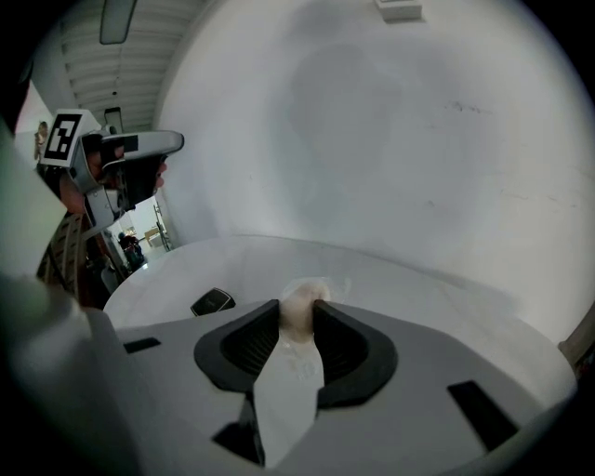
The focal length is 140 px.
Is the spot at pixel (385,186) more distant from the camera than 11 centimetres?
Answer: yes
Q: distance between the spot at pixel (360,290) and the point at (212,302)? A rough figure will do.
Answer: 27 centimetres
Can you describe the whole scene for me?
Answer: A gripper with two black jaws reaches over a white table beside a plain white wall, with something pale and partly see-through between its jaws. A small dark object lies on the table. At the left, someone's hand is on another device with a black-and-white square marker, and a room opens up behind it.
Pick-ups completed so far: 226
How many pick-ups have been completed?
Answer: So far, 226 pick-ups have been completed.
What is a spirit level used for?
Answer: It is used to check whether a surface is perfectly horizontal or vertical.
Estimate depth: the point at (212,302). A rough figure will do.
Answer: 22 centimetres
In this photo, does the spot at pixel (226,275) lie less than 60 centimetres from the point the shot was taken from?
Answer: yes
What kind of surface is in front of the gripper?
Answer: A white, rounded tabletop.
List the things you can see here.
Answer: I can see a gripper with black jaws, a pale item between them, a small dark object, a white table, a white wall, ceiling lights, and a hand on a device with a square marker.
